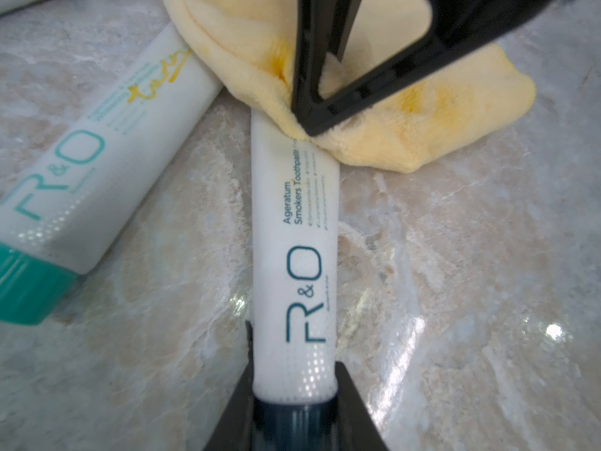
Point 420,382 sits 4 in from the camera.
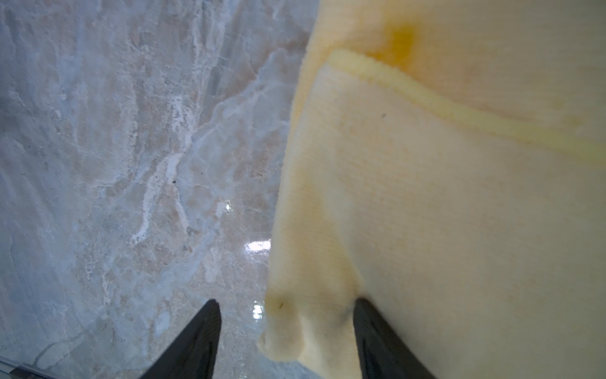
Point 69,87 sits 6 in from the camera.
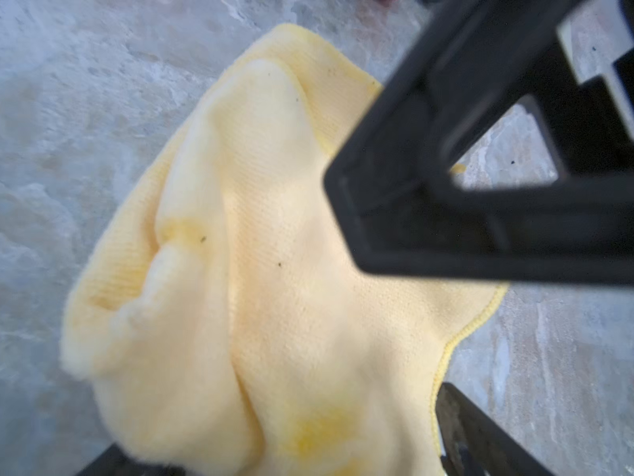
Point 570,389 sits 7 in from the camera.
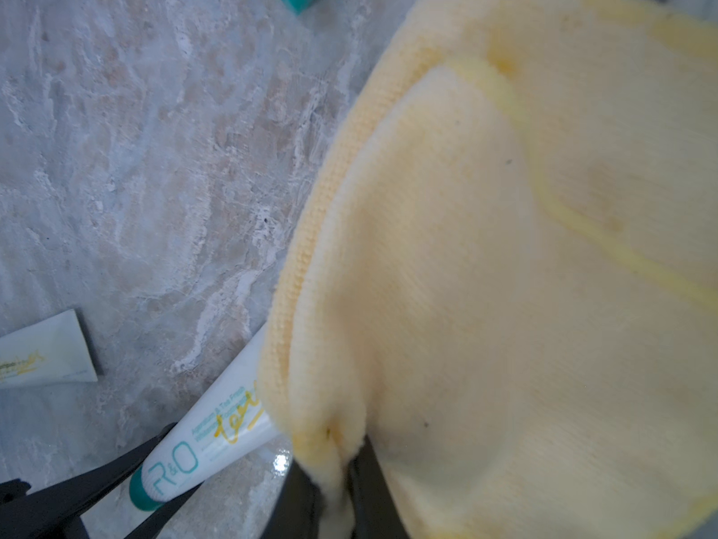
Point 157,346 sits 7 in from the camera.
